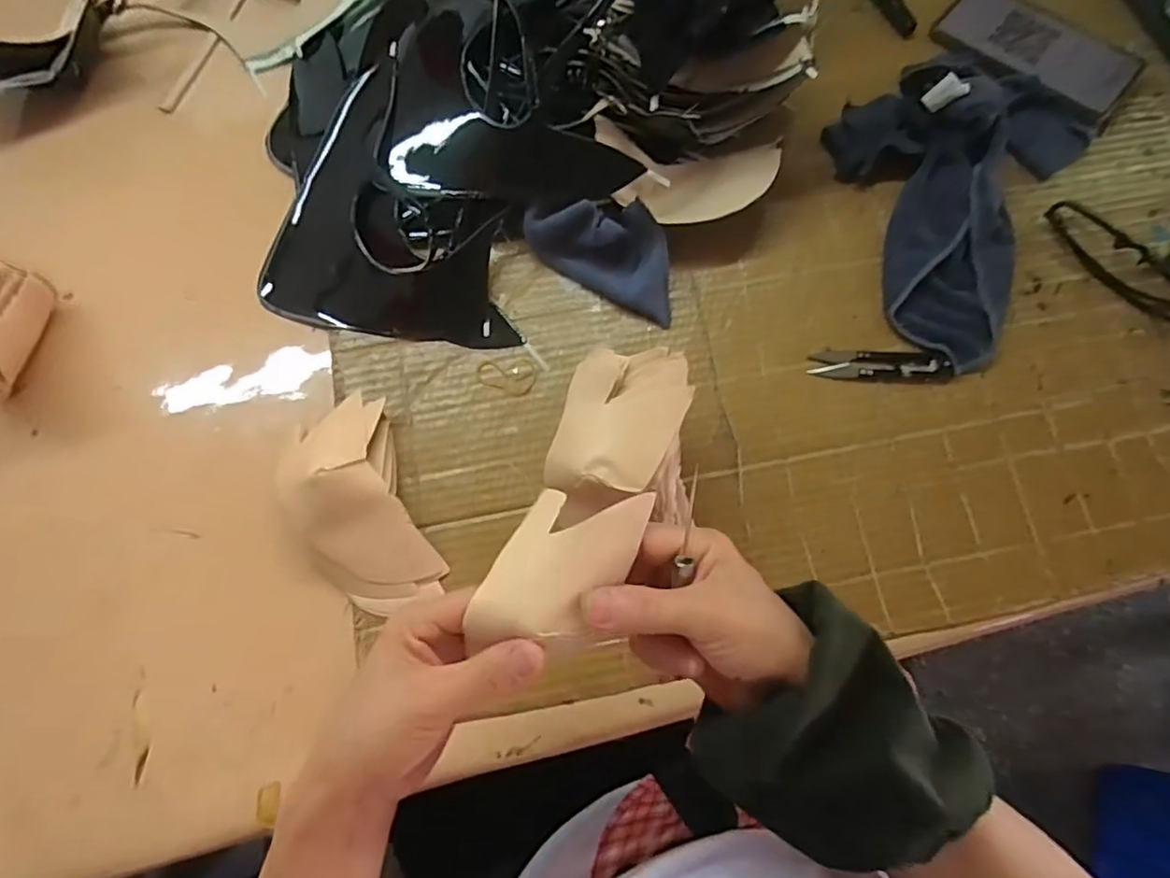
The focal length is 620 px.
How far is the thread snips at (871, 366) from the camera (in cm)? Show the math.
Opposite edges: (809, 367), (953, 369)
Actual size ~ 11.1 cm
Apparent size = sqrt((953 - 809)**2 + (369 - 367)**2) = 144 px
Depth = focal length * actual size / apparent size = 620 * 11.1 / 144 = 47.8 cm
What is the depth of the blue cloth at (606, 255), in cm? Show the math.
Opposite edges: (524, 212), (669, 285)
Actual size ~ 12.6 cm
Apparent size = sqrt((669 - 524)**2 + (285 - 212)**2) = 162 px
Depth = focal length * actual size / apparent size = 620 * 12.6 / 162 = 48.2 cm
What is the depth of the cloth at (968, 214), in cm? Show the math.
Opposite edges: (1021, 75), (901, 338)
Actual size ~ 22.8 cm
Apparent size = sqrt((1021 - 901)**2 + (338 - 75)**2) = 289 px
Depth = focal length * actual size / apparent size = 620 * 22.8 / 289 = 48.9 cm
